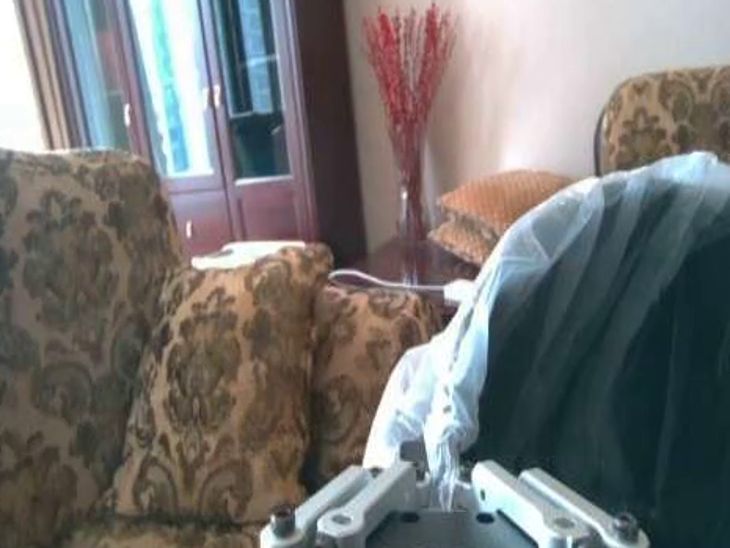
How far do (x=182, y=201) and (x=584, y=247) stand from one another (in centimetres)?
249.8

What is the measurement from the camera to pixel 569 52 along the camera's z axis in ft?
6.422

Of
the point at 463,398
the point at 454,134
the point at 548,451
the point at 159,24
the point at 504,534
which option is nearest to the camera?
the point at 504,534

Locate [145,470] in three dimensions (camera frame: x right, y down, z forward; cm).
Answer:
(-40.0, 27.0, 96.8)

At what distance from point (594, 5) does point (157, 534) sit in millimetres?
1927

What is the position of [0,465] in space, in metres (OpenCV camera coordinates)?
(-0.594, 0.236, 0.885)

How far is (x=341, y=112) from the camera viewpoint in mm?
2364

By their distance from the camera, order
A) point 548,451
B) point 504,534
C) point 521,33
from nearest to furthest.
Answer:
point 504,534, point 548,451, point 521,33

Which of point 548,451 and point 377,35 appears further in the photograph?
point 377,35

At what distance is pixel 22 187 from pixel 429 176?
164.3 cm

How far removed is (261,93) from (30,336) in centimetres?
146.3

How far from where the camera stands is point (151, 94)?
2.559m

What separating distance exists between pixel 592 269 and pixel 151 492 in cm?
92.3

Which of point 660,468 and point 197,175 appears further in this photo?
point 197,175

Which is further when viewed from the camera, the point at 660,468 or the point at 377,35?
the point at 377,35

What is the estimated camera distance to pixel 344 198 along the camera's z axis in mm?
2395

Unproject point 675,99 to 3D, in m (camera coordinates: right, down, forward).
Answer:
(1.004, -0.423, 1.564)

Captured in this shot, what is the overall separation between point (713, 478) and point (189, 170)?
2.545 m

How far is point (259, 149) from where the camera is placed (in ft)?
7.600

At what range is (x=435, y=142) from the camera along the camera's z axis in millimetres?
2288

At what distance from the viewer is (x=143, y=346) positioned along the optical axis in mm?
1121

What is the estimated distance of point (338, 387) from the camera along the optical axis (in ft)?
3.134

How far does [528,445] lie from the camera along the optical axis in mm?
211
